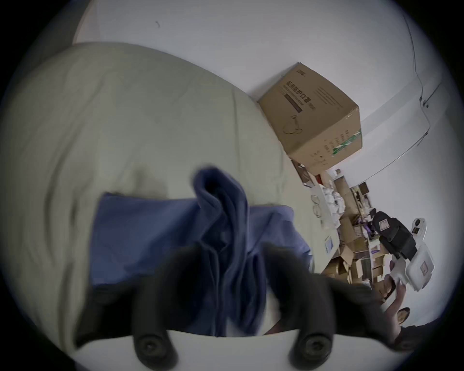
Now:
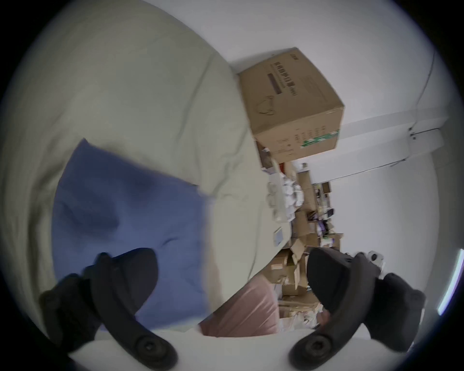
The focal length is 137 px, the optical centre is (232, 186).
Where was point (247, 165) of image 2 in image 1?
[291, 183]
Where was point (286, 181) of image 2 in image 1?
[326, 191]
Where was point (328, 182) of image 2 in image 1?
[364, 183]
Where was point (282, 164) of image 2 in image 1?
[318, 175]
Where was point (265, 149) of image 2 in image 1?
[301, 165]
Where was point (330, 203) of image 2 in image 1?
[371, 203]
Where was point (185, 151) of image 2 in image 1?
[247, 180]
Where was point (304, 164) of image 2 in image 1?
[338, 171]
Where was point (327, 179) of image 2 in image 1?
[363, 180]
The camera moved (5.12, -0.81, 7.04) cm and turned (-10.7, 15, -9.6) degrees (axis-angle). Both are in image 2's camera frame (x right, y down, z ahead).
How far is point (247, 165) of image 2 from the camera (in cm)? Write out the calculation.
Match in image 1: (291, 183)
Lens distortion: small
With the camera's turn undone = (291, 183) rotated by (10.7, -15, 9.6) degrees = (254, 165)
Parallax in x = 254 - 247 = 7 px, too small to triangulate
Depth ~ 51.2 cm
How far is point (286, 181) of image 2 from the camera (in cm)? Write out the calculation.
Match in image 1: (326, 191)
Lens distortion: too large to triangulate
Depth ~ 77.8 cm
